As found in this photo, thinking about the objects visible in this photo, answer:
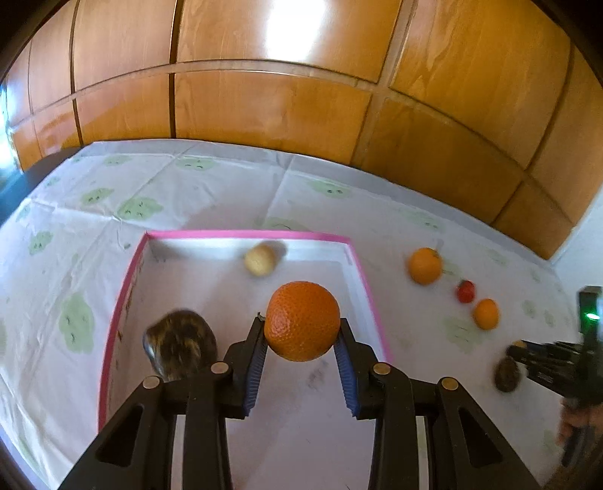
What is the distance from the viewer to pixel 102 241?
18.5 centimetres

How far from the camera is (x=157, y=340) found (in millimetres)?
105

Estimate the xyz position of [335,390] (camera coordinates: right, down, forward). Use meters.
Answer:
(0.025, 0.090, 0.144)

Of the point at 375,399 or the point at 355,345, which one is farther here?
the point at 355,345

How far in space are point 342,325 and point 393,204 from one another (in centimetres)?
28.4

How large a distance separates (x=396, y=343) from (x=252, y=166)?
296mm

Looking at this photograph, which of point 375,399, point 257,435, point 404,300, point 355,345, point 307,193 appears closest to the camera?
point 375,399

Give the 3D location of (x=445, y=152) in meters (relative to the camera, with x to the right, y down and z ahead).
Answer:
(0.273, -0.206, 0.335)

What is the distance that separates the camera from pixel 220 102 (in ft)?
1.073

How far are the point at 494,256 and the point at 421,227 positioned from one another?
0.191 m

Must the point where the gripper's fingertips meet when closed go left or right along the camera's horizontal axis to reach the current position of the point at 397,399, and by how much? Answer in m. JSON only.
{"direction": "right", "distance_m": 0.030}

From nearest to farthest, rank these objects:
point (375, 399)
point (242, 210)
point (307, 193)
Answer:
1. point (375, 399)
2. point (242, 210)
3. point (307, 193)

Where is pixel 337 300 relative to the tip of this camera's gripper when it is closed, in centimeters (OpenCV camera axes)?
(3.3, -0.2, 6.3)

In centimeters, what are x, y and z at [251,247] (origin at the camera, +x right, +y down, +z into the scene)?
(-4.1, -1.3, 19.5)

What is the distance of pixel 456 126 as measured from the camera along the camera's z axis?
291 millimetres

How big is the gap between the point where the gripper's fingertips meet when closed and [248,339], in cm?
4.3

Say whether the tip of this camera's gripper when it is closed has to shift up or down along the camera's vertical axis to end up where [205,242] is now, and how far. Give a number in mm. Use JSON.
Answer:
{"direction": "up", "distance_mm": 52}

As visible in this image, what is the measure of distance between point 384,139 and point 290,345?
15.46 inches

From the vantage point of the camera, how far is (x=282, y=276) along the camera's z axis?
0.198 m

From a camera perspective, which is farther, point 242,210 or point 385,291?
point 242,210

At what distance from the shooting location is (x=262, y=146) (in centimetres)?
39.0

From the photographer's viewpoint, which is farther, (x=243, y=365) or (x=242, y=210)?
(x=242, y=210)

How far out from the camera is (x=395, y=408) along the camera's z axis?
0.055m

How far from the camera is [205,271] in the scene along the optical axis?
18.7 centimetres

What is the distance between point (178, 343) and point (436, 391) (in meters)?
0.129

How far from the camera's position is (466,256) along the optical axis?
0.294 meters

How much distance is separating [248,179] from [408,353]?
10.95 inches
